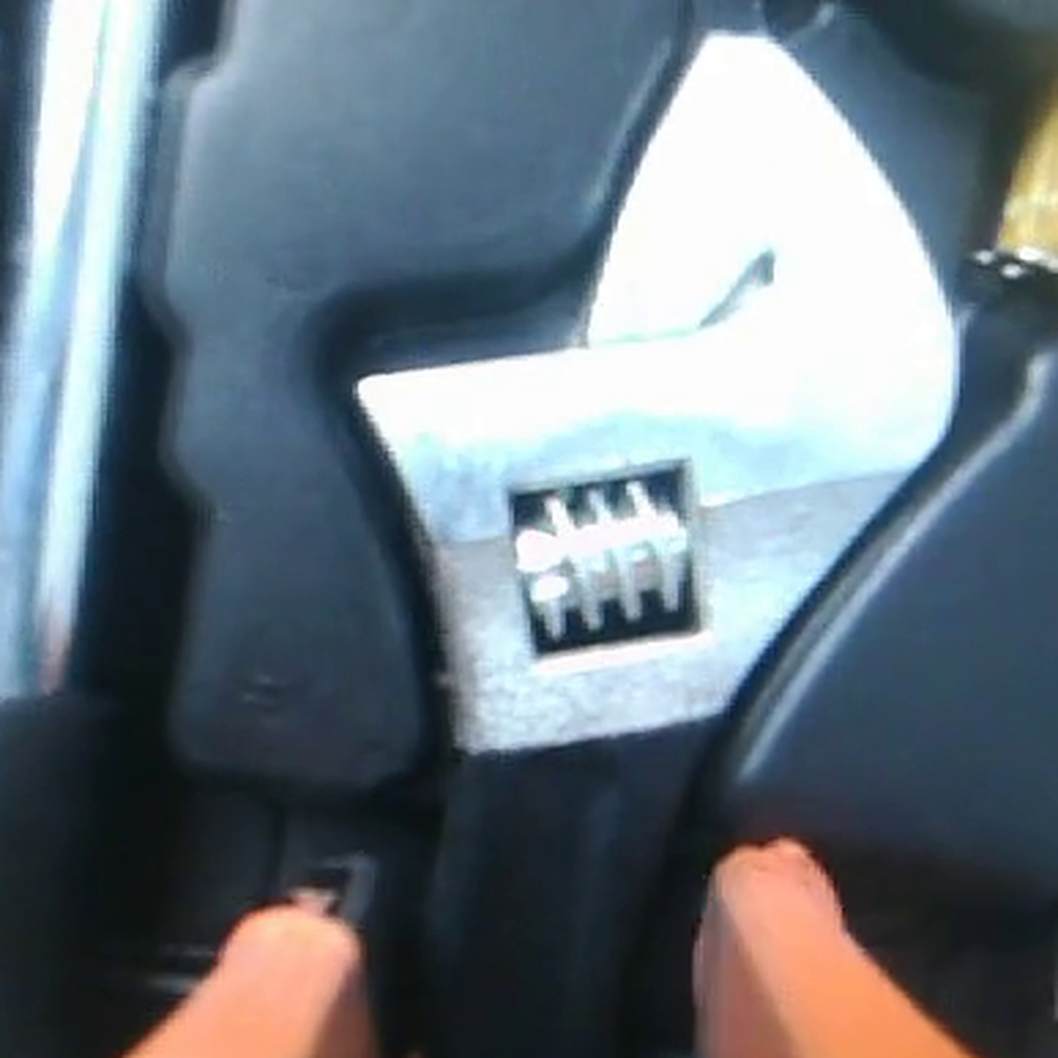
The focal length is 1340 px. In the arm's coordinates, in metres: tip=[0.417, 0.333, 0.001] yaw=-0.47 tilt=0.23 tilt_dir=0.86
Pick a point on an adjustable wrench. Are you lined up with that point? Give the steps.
Adjustable wrench: at (589, 548)
Spot straight below the gripper: (550, 950)
Gap right in the picture ≈ 0.001 m
Gap up in the picture ≈ 0.038 m
Picture right, in the arm's axes = (cos(yaw), sin(yaw)) = (cos(-0.47), sin(-0.47)) = (0.892, -0.453)
Picture up, in the arm's axes = (-sin(yaw), cos(yaw)) = (0.453, 0.892)
Move = gap right × picture right + gap up × picture up = 0.001 × (0.892, -0.453) + 0.038 × (0.453, 0.892) = (0.018, 0.033) m
New position = tip + move = (0.417, 0.333) + (0.018, 0.033) = (0.435, 0.366) m
Distance to move = √(0.018² + 0.033²) = 0.038 m
Lined up (within 0.02 m)? 0.038 ≥ 0.02, so no
